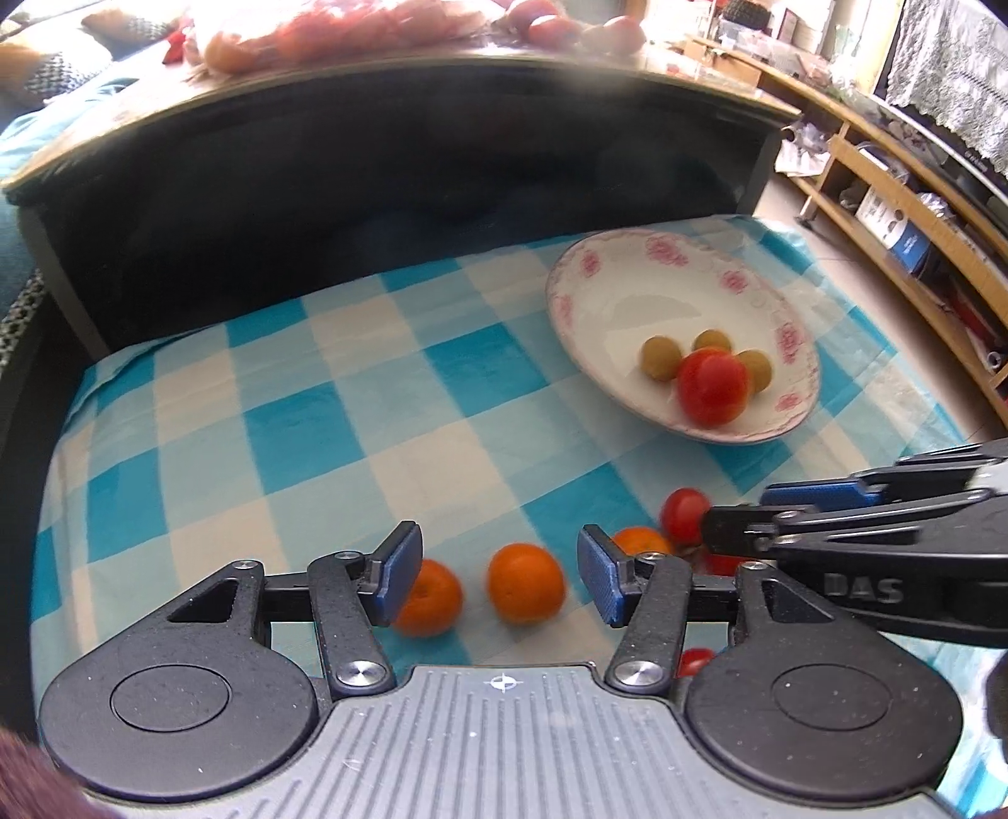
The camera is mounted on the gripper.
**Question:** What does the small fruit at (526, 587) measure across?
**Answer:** My estimate is 2.9 centimeters.

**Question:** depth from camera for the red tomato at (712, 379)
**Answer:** Roughly 21.3 centimeters from the viewpoint.

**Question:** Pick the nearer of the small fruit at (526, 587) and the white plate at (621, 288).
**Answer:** Going with the small fruit.

